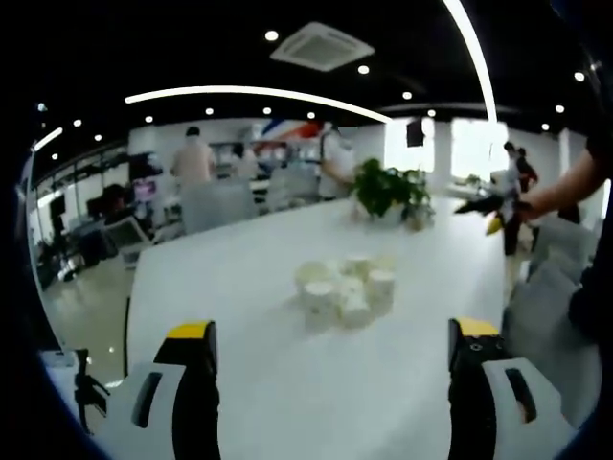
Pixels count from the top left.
Query: Could you estimate how far the point at <312, 113> is from the camera? Round it.
Result: Approx. 5.4 metres.
Query: Which of these is closer to the viewer: the point at <203, 138> or the point at <316, 140>?
Result: The point at <203, 138>.
Query: From the camera, how far is the point at <413, 239>? Round it.
Result: Approx. 0.8 metres.
Query: Tell me how far into the scene the point at <286, 299> sits, measured from the camera. Round it.
Result: Approx. 0.5 metres.
Query: How far is the point at <203, 138> located from the point at <360, 155>? Round it.
Result: Approx. 4.7 metres.
